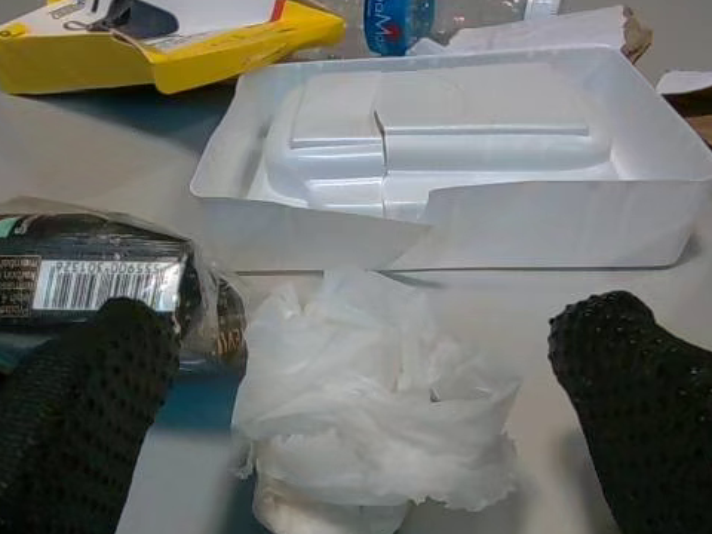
(1) Depth comparison between point (x=690, y=199) and the tissue wad near (x=368, y=436): which is farther?
Solution: point (x=690, y=199)
(2) Roughly how far is point (x=215, y=168) from the tissue wad near (x=368, y=436) in the actual scene, in cm?
Solution: 11.4
(3) Is point (x=654, y=198) farther from the camera than point (x=55, y=106), or is it the other way around?
Solution: point (x=55, y=106)
(4) Give an estimate of the distance between point (x=55, y=106) and point (x=654, y=198). I need it in cm.
Solution: 26.9
(5) I want to know how far point (x=58, y=251) is from the camera. I need it in cm.
Solution: 12.7
